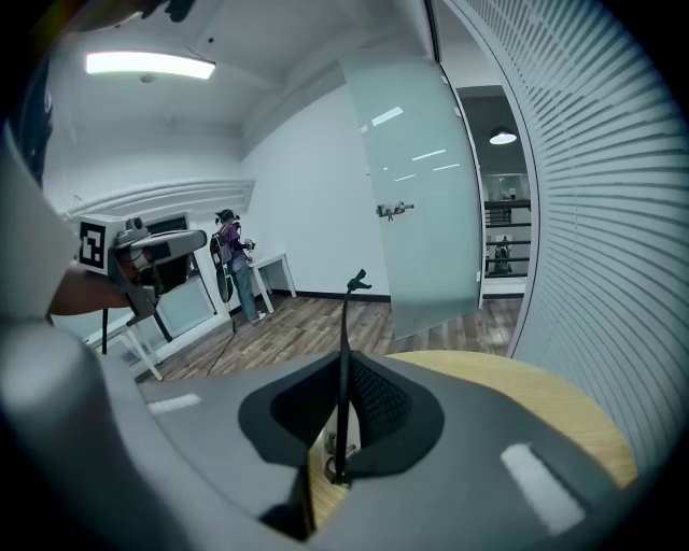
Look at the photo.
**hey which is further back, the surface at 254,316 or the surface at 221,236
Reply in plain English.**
Of the surface at 254,316 and the surface at 221,236, the one sitting further away is the surface at 254,316.

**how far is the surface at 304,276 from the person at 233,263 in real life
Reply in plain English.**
The 3D distance between the person at 233,263 and the surface at 304,276 comes to 3.3 ft.

